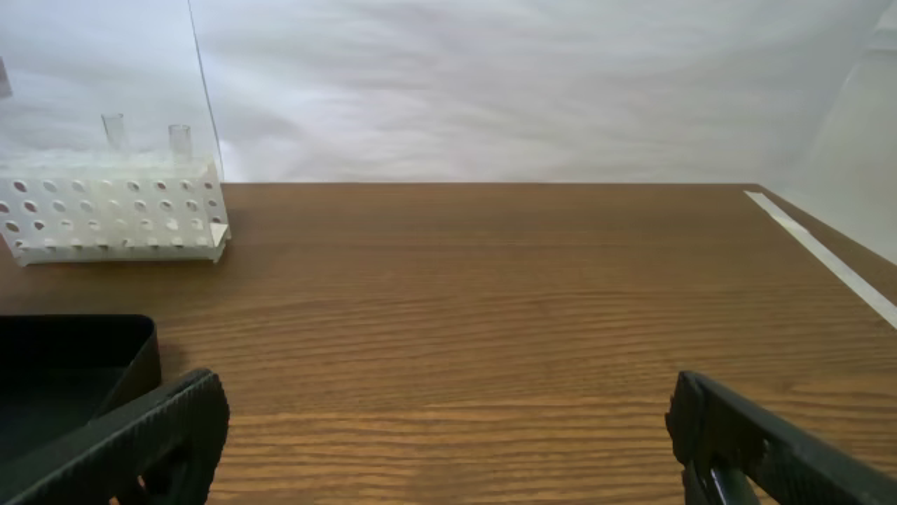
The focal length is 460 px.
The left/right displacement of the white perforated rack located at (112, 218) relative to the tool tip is 13 in left.
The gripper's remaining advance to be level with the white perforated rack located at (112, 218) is 11 in.
